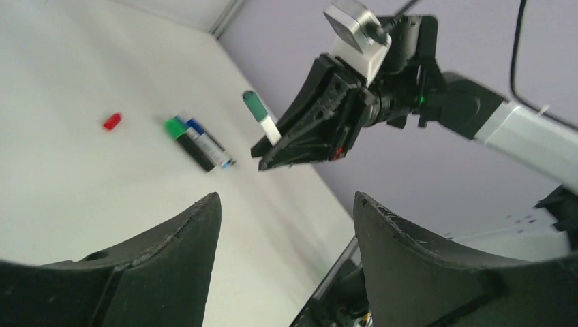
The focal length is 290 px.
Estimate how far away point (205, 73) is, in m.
0.693
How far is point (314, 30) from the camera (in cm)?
79.1
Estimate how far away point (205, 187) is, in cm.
46.1
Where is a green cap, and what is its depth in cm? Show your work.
Location: (251, 100)
Edges: (246, 90), (263, 119)
Apparent size = √((263 - 246)² + (119 - 90)²) = 34 px
Actual size ≈ 2.9 cm
Distance from the camera = focal length · actual size / apparent size = 290 · 2.9 / 34 = 24.7 cm
